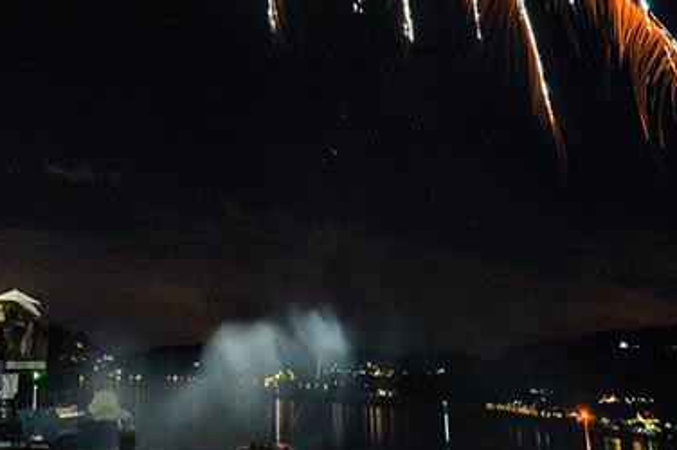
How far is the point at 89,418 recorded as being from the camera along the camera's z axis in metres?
61.2

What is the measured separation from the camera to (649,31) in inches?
571

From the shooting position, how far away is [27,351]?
64817 mm

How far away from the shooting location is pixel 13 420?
5019 cm

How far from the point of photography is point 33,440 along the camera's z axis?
4731 centimetres

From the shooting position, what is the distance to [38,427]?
5786cm
